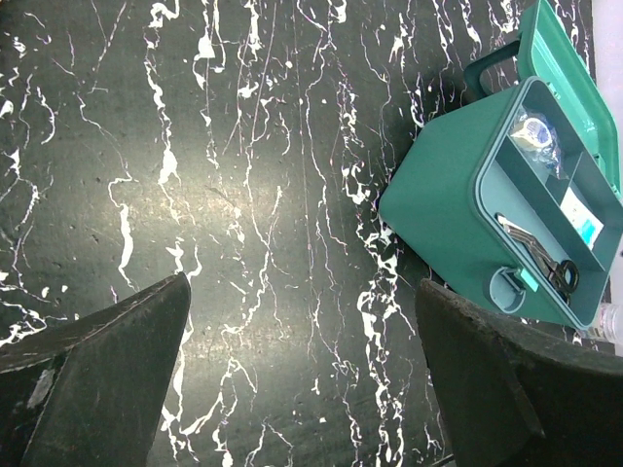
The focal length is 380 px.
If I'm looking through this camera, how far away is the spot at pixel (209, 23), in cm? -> 32.8 centimetres or so.
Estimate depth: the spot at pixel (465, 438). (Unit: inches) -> 4.0 inches or so.
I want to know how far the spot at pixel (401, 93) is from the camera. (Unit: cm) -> I'd estimate 43.2 centimetres.
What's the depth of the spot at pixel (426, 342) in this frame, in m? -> I'd say 0.134 metres.
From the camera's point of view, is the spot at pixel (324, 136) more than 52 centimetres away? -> nope
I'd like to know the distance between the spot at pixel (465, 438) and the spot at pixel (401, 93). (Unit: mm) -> They're about 401 millimetres apart.
